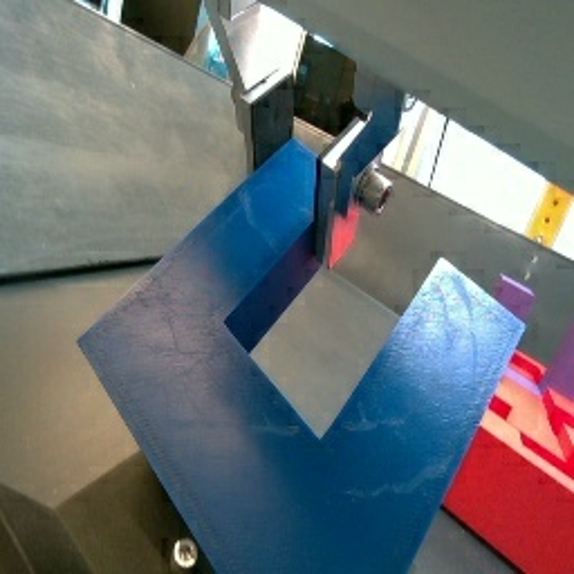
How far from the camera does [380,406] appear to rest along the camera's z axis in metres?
0.142

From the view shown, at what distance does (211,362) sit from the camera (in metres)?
0.151

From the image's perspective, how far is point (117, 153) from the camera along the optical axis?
0.333 m

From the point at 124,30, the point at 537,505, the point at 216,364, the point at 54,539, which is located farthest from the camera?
the point at 124,30

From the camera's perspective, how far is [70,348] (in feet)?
0.704

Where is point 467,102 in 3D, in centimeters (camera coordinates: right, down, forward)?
(4.8, -3.6, 9.0)

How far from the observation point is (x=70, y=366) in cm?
20.4

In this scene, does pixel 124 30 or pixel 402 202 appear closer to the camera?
pixel 124 30

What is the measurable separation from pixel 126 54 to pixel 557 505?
0.467m

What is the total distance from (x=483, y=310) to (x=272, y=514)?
117 millimetres

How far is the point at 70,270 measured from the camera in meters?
0.272

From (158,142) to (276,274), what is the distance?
26.9 cm

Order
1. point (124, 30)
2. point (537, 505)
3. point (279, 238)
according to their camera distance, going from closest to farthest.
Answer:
1. point (279, 238)
2. point (537, 505)
3. point (124, 30)

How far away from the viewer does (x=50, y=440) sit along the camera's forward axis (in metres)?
0.164

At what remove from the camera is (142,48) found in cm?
39.9

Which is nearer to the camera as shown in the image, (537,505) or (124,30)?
(537,505)

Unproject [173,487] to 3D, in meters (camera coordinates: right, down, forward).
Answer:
(-0.040, 0.056, 0.129)

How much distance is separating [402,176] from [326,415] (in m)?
0.359

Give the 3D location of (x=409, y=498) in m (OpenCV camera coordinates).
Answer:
(0.047, 0.058, 0.126)

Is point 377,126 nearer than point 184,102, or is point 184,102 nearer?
point 377,126

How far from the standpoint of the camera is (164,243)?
1.160 ft

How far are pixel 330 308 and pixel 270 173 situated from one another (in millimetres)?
260

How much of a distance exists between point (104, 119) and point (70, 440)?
0.812ft
